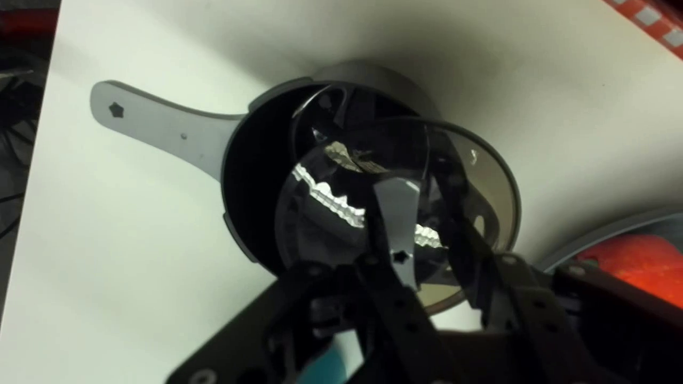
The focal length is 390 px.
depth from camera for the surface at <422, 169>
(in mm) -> About 154 mm.
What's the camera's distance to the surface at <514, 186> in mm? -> 168 mm from the camera.
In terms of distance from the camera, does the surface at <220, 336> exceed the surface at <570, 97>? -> no
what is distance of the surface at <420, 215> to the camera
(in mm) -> The surface at <420, 215> sits about 162 mm away.
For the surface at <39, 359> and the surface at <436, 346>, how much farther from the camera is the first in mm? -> by 337 mm
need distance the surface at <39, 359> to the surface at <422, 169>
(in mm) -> Approximately 480 mm.
